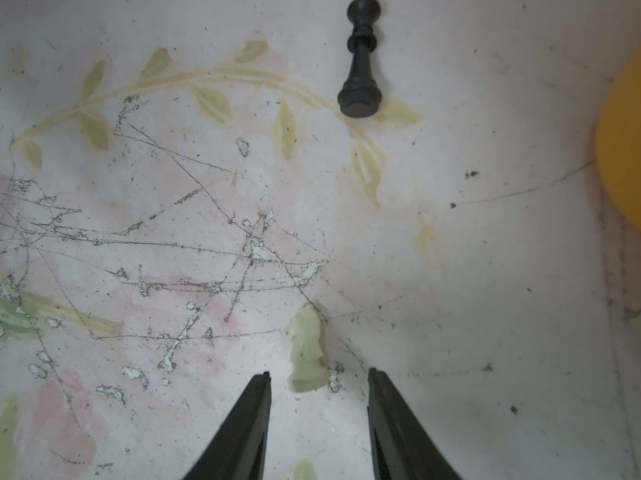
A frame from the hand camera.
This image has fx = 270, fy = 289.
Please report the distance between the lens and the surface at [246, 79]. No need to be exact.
13 cm
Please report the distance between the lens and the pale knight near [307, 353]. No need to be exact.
12 cm
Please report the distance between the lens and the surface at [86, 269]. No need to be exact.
15 cm
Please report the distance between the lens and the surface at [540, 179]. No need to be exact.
11 cm
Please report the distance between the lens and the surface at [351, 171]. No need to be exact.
12 cm
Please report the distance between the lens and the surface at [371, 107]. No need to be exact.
11 cm
